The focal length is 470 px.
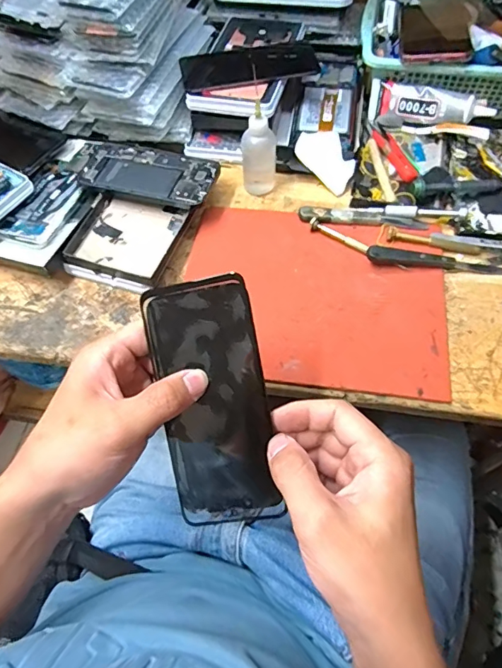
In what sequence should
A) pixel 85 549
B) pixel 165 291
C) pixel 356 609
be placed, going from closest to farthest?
pixel 356 609
pixel 165 291
pixel 85 549

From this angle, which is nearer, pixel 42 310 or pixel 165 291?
pixel 165 291

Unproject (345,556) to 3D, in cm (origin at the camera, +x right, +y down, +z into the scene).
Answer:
(4.7, 11.0, 23.0)

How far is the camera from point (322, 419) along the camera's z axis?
29.1cm

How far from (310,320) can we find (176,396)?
0.196 metres

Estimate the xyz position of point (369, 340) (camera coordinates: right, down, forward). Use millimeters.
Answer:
(107, 6, 424)

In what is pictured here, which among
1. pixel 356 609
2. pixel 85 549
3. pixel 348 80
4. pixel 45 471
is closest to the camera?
pixel 356 609

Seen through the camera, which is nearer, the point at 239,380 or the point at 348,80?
the point at 239,380

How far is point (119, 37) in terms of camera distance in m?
0.474

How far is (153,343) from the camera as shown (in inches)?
12.06

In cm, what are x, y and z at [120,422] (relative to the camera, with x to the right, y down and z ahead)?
(-7.4, 5.0, 26.6)

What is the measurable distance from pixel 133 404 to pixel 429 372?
0.849 feet

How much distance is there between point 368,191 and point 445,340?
7.50 inches

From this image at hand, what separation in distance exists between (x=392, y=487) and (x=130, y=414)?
15.0 centimetres

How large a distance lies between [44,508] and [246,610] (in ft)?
0.635

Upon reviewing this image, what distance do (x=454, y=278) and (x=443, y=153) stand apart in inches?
6.81

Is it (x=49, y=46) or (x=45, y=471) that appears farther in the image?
(x=49, y=46)

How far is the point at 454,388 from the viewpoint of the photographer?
40.1cm

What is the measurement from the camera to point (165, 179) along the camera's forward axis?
49.7cm

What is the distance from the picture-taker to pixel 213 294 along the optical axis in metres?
0.296

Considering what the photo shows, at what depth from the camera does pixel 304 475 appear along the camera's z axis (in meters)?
0.253

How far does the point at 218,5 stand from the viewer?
23.59 inches

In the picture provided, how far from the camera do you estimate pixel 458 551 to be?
19.76 inches
